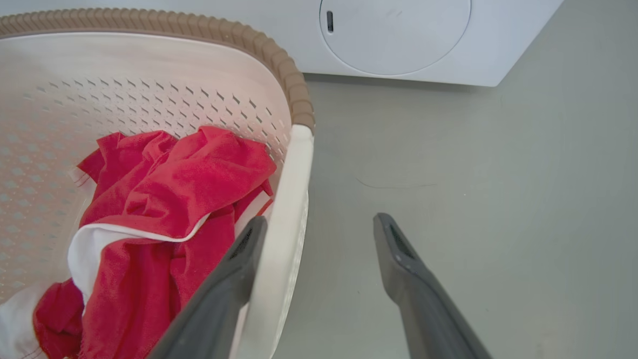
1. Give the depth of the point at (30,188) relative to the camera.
0.200 m
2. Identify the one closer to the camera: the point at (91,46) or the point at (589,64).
The point at (91,46)
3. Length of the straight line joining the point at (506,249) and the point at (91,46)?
0.336 m
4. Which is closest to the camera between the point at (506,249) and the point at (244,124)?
The point at (244,124)
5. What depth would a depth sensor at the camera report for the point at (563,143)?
0.255 m
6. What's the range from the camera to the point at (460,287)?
0.219 m
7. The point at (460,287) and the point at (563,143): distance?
0.176 m
